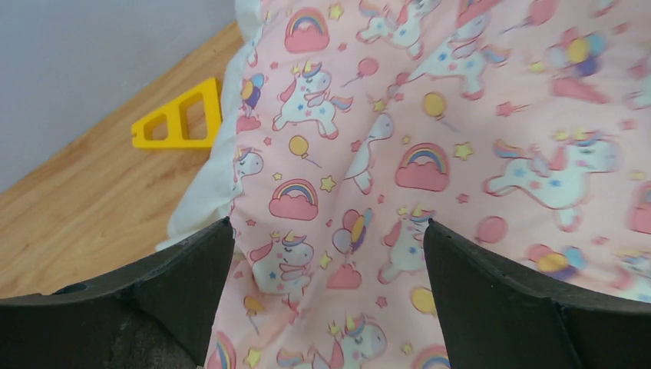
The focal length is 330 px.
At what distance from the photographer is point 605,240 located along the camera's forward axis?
0.174 metres

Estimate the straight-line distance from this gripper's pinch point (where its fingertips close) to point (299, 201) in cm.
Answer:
8.1

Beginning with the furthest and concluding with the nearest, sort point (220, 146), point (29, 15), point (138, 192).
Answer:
point (138, 192) > point (29, 15) > point (220, 146)

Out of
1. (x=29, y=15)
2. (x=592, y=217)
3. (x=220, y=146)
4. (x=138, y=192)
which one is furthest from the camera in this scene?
(x=138, y=192)

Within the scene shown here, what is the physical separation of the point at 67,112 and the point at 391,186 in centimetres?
44.1

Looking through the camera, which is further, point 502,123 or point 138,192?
point 138,192

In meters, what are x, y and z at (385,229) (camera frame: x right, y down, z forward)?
(0.034, 0.026, 0.208)

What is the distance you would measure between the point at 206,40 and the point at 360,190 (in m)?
0.378

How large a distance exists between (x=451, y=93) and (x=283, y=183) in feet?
0.406

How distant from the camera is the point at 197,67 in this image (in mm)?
446

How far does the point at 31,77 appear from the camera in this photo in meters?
0.364

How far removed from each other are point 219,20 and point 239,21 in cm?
16.3

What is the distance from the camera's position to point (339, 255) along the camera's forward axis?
193mm

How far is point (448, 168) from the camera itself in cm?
20.4

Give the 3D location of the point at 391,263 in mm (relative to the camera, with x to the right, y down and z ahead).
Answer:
(36, 45, 199)

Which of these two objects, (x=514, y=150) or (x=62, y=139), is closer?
(x=514, y=150)

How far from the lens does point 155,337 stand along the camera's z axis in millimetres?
82

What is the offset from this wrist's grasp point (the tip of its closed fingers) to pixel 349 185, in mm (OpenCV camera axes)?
(12, -19, 51)

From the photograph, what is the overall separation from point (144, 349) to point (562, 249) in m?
0.194

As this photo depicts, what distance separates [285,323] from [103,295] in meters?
0.117

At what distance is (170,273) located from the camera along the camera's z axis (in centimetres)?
8.9

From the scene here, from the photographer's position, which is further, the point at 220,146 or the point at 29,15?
the point at 29,15

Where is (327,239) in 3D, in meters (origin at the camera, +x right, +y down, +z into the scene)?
(-0.002, 0.030, 0.196)

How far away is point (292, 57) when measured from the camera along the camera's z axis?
24.9 cm

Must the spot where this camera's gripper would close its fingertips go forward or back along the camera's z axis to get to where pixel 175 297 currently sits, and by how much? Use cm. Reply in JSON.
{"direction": "back", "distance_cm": 5.7}

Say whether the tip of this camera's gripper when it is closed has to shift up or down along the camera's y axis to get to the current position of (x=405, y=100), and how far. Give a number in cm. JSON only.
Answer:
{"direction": "up", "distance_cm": 7.3}

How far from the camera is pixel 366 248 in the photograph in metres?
0.200
